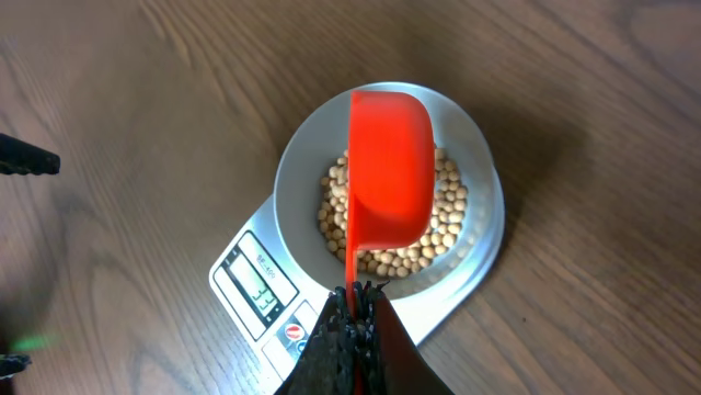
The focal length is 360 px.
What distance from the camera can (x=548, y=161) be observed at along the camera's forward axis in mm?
238

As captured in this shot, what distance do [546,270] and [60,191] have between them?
19.47 inches

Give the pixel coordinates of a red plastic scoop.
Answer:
[389, 165]

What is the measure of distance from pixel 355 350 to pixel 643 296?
0.725ft

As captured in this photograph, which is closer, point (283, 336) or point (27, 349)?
point (283, 336)

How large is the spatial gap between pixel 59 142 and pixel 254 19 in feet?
0.941

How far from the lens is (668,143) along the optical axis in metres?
0.217

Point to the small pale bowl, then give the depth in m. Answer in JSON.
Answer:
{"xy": [297, 177], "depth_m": 0.219}

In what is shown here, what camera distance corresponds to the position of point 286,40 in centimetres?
33.7

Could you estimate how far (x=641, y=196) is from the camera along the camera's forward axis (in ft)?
0.710

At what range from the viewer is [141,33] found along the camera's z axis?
0.415 metres

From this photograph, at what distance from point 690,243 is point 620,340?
0.227ft

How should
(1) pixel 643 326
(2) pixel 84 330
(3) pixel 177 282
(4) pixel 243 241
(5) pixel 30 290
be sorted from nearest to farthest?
(1) pixel 643 326
(4) pixel 243 241
(3) pixel 177 282
(2) pixel 84 330
(5) pixel 30 290

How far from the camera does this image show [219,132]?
1.121ft

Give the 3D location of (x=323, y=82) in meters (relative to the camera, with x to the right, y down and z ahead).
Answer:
(-0.021, -0.099, 0.313)

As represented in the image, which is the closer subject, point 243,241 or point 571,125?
point 571,125

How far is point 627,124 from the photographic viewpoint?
0.227m

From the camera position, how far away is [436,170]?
21.7cm

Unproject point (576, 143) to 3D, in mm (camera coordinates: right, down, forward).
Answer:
(153, -35, 235)
